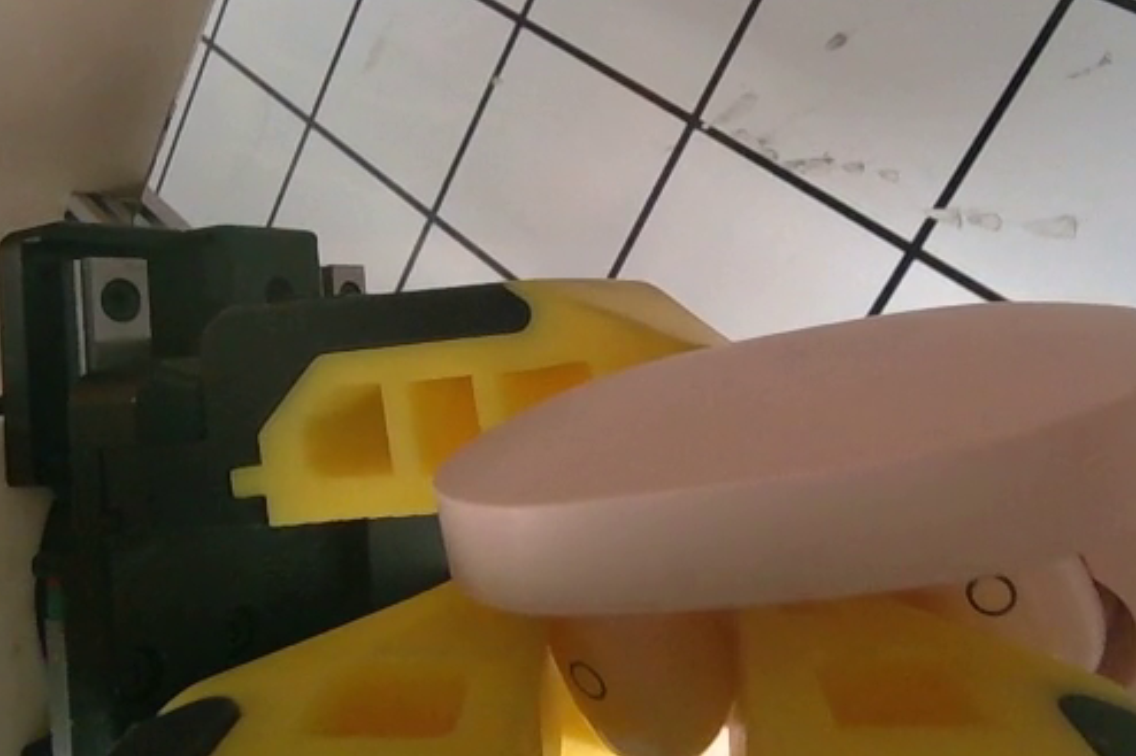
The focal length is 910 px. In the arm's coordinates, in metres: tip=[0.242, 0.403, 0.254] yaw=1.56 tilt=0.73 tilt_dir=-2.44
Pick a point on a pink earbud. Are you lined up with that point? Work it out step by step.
Pink earbud: pixel (645, 692)
Going straight down, the gripper lands at: (645, 604)
Error right in the image ≈ 0.004 m
Error up in the image ≈ -0.006 m
Image right, in the arm's axes = (cos(yaw), sin(yaw)) = (cos(1.56), sin(1.56)) = (0.011, 1.000)
Image up, in the arm's axes = (-sin(yaw), cos(yaw)) = (-1.000, 0.011)
Move = error right · image right + error up · image up = 0.004 · (0.011, 1.000) + (-0.006) · (-1.000, 0.011) = (0.006, 0.004) m
Goal = tip + move = (0.242, 0.403) + (0.006, 0.004) = (0.248, 0.407) m
Length of the move = √(0.006² + 0.004²) = 0.007 m
Lined up (within 0.02 m)? 0.007 < 0.02, so yes
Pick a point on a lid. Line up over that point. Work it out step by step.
Lid: pixel (833, 456)
Going straight down, the gripper lands at: (645, 604)
Error right in the image ≈ 0.030 m
Error up in the image ≈ 0.020 m
Image right, in the arm's axes = (cos(yaw), sin(yaw)) = (cos(1.56), sin(1.56)) = (0.011, 1.000)
Image up, in the arm's axes = (-sin(yaw), cos(yaw)) = (-1.000, 0.011)
Move = error right · image right + error up · image up = 0.030 · (0.011, 1.000) + 0.020 · (-1.000, 0.011) = (-0.020, 0.030) m
Goal = tip + move = (0.242, 0.403) + (-0.020, 0.030) = (0.222, 0.433) m
Length of the move = √((-0.020)² + 0.030²) = 0.036 m
Lined up to begin with (within 0.02 m)? 0.036 ≥ 0.02, so no
